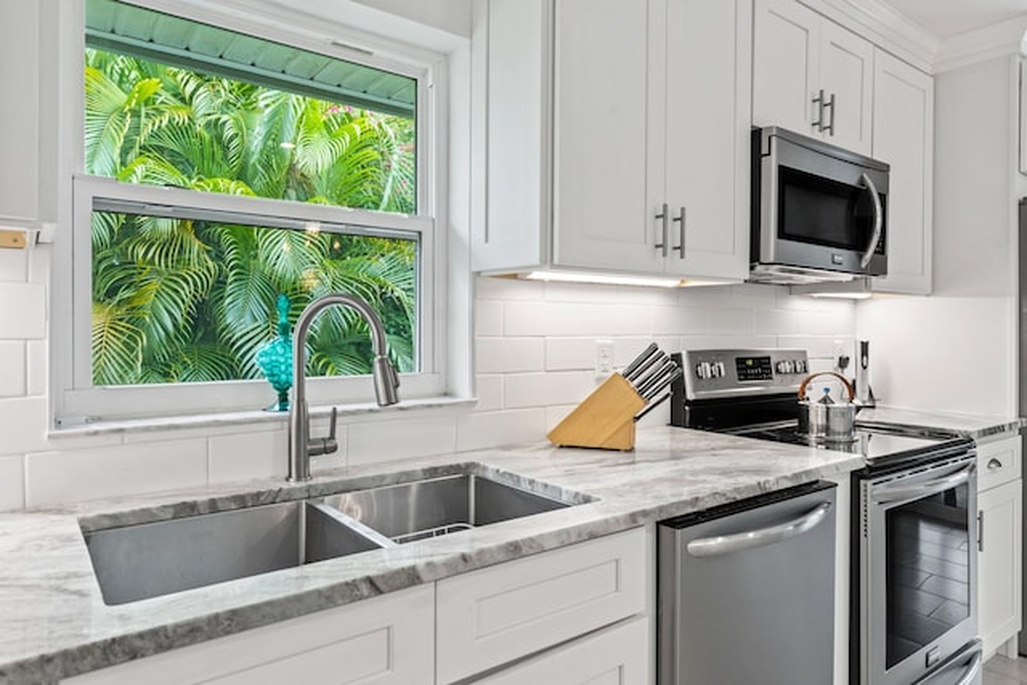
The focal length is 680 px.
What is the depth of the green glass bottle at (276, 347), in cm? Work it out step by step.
Edge pixels: (281, 293), (280, 411)
True size ≈ 27.5 cm
Size in the image = √((281 - 280)² + (411 - 293)²) = 118 px
Distance from the camera = focal length × true size / size in the image = 680 × 27.5 / 118 = 158.5 cm
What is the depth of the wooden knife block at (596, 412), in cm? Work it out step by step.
Edge pixels: (555, 446), (627, 379)
True size ≈ 26.6 cm
Size in the image = √((627 - 555)² + (446 - 379)²) = 98 px
Distance from the camera = focal length × true size / size in the image = 680 × 26.6 / 98 = 184.6 cm
